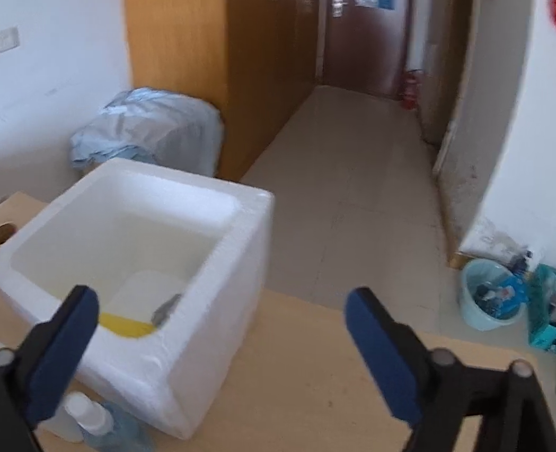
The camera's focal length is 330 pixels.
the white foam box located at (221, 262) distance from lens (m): 0.206
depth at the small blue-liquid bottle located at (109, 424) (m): 0.167
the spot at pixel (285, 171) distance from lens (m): 2.062
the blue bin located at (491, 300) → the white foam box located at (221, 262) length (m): 1.436
